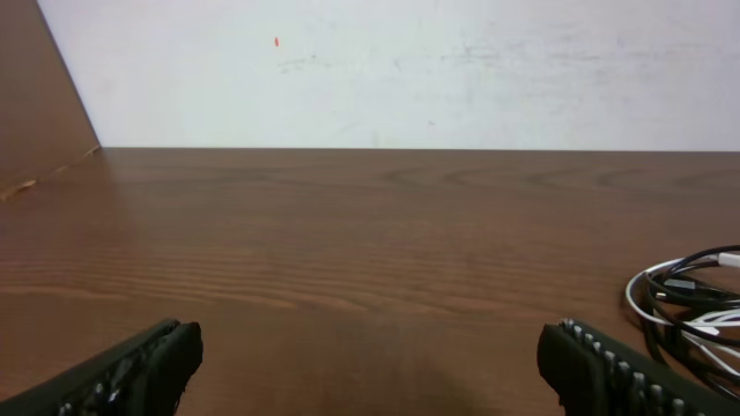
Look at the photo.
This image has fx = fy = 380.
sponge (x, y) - not visible
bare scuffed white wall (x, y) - 404,69
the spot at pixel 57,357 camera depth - 11 in
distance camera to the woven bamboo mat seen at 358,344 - not in view
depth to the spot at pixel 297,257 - 15 in
